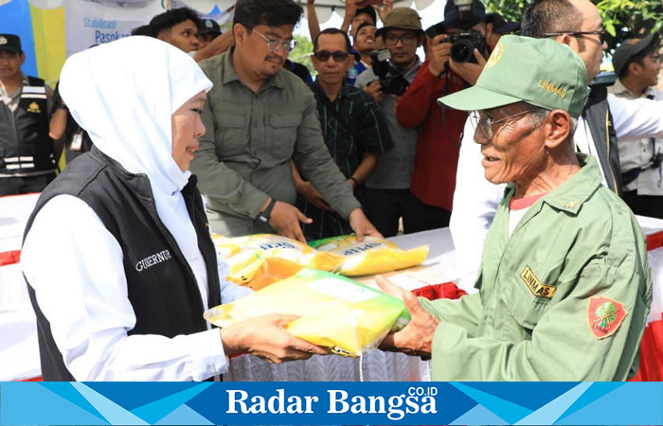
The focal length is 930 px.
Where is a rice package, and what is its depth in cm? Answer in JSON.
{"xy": [322, 311], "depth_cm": 171.8}
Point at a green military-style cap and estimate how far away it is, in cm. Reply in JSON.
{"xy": [527, 77], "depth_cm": 163.3}
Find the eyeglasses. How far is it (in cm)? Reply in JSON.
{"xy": [580, 34], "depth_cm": 215.8}
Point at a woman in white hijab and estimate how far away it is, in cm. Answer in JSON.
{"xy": [134, 233], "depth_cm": 162.0}
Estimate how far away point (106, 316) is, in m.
1.555
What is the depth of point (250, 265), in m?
2.401
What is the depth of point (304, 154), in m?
2.965
